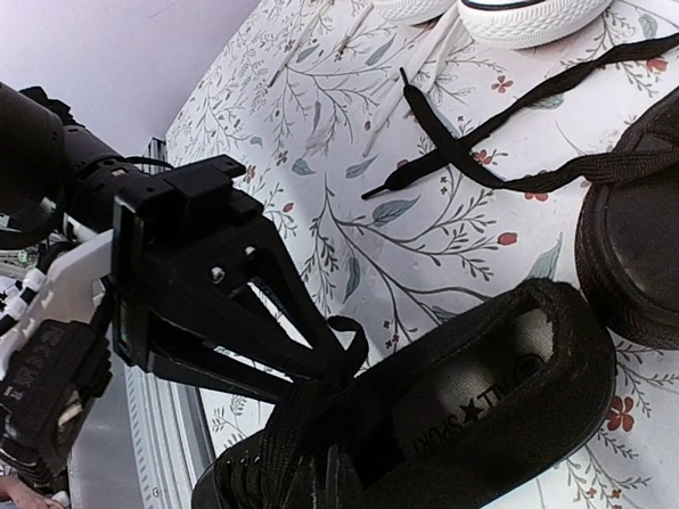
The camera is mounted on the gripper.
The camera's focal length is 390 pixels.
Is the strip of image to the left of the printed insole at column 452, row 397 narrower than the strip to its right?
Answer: no
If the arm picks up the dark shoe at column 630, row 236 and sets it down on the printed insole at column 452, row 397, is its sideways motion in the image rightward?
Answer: no
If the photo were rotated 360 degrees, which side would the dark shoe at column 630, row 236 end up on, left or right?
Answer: right
